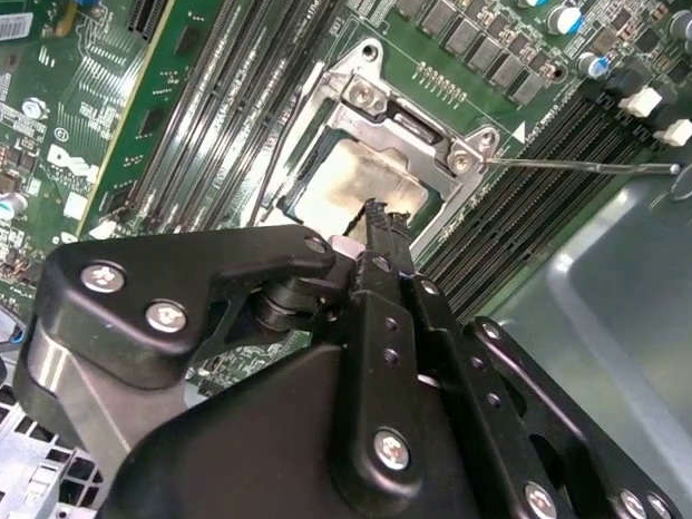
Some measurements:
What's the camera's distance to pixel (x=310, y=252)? 11.0 cm
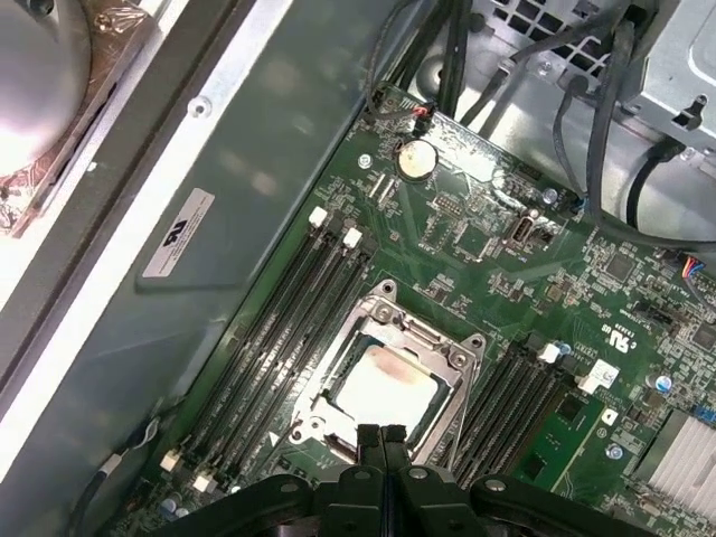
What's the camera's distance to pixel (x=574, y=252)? 23.6 cm
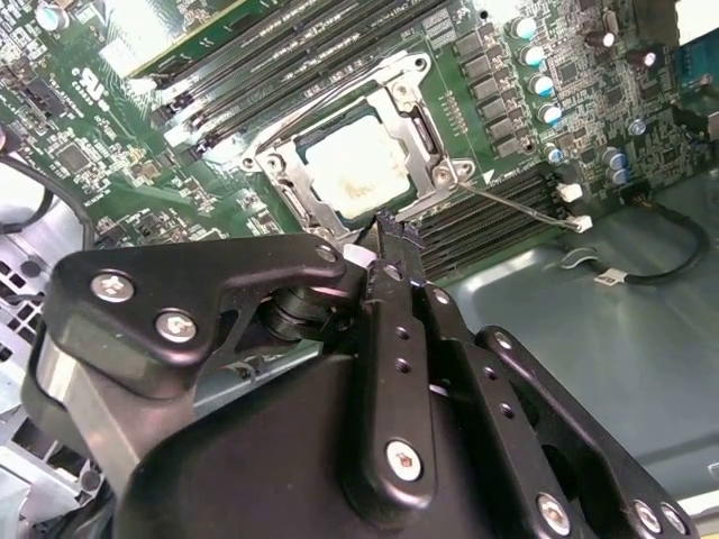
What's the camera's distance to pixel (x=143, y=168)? 22.1 cm
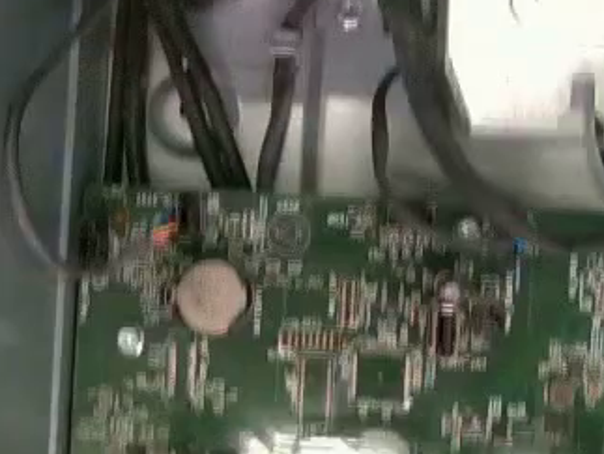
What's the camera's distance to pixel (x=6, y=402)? 18.5 cm
